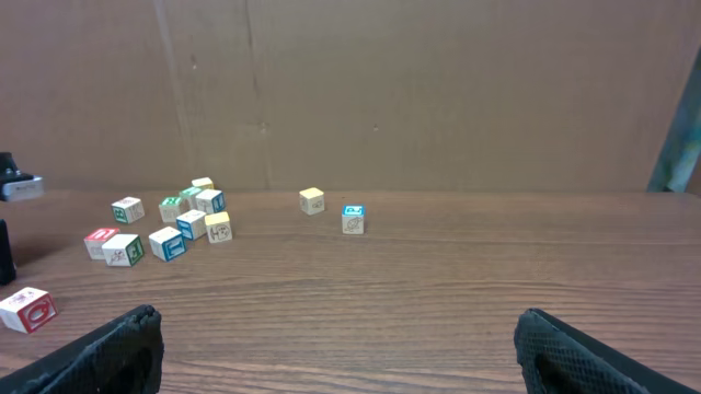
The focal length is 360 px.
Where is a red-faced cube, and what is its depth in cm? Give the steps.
Position in the image: (95, 240)
Edge pixels: (90, 256), (106, 227)
Apparent size = √((106 - 90)² + (256 - 227)²) = 33 px
Real size ≈ 4.0 cm
Distance from the camera = focal length · real size / apparent size = 360 · 4.0 / 33 = 43.6 cm
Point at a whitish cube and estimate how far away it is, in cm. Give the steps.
Position in the image: (123, 250)
Edge pixels: (123, 234), (123, 266)
Apparent size = 266 - 234 = 32 px
Real size ≈ 4.0 cm
Distance from the camera = focal length · real size / apparent size = 360 · 4.0 / 32 = 45.0 cm
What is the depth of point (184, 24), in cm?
54.5
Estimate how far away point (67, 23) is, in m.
0.562
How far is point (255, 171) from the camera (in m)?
0.647
